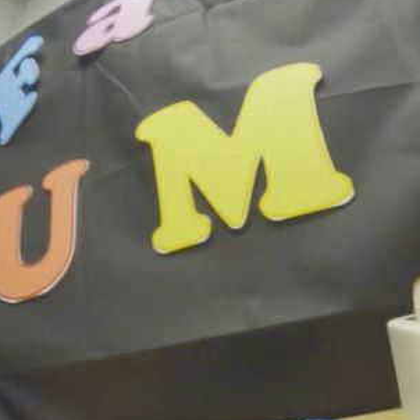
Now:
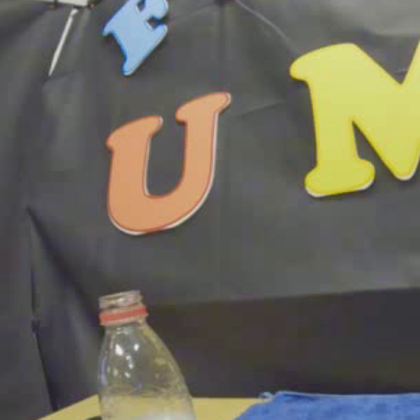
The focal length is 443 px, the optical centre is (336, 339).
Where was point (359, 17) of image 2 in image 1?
[197, 72]
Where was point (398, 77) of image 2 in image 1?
[228, 129]
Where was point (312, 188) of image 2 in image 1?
[158, 246]
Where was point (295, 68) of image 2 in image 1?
[140, 131]
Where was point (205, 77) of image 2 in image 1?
[67, 143]
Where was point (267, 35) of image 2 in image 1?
[119, 98]
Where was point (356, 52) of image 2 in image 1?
[192, 109]
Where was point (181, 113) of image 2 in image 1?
[47, 181]
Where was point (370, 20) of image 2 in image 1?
[207, 74]
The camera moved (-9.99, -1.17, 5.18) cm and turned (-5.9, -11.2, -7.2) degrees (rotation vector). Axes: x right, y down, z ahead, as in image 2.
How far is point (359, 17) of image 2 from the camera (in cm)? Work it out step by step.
Same point in image 1: (197, 72)
Lens distortion: too large to triangulate
Estimated depth ~ 59.6 cm
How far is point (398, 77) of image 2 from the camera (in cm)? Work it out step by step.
Same point in image 1: (228, 129)
Lens distortion: too large to triangulate
Estimated depth ~ 59.3 cm
